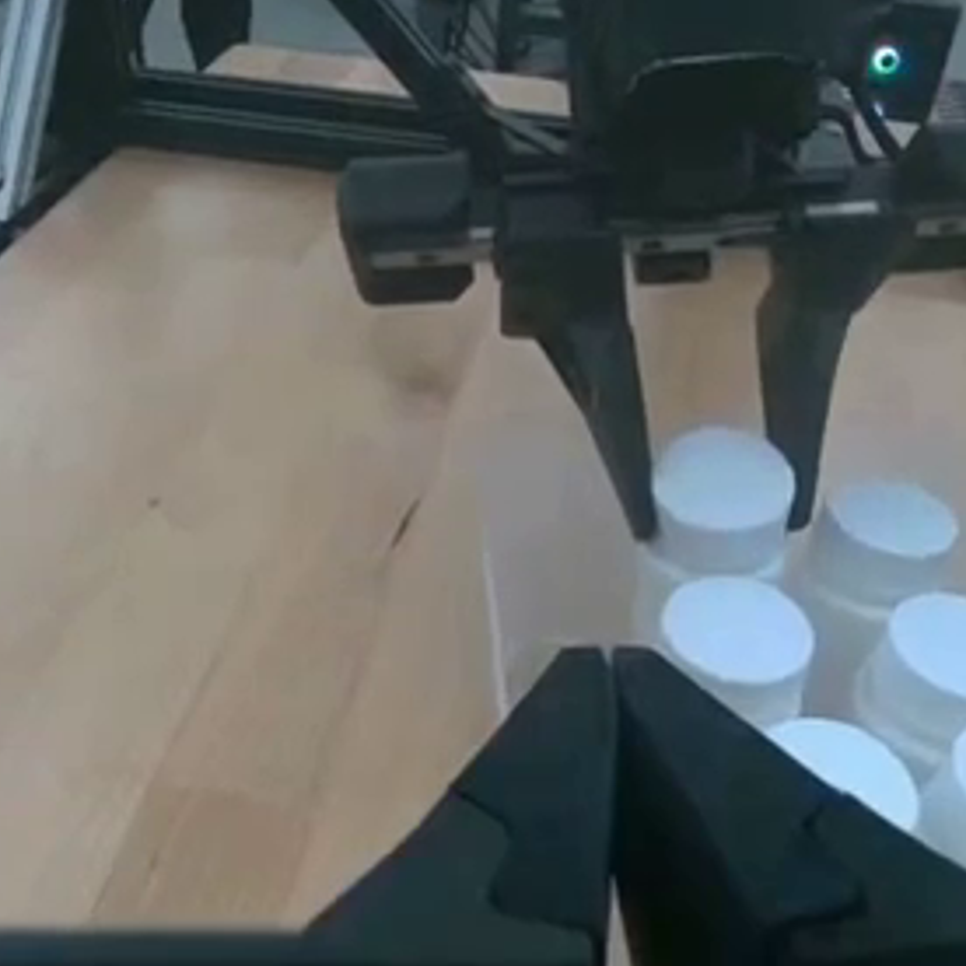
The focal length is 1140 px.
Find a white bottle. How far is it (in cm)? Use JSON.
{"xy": [726, 470], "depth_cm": 28.8}
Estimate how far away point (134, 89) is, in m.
0.64
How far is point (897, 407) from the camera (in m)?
0.49
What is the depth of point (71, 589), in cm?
36.6
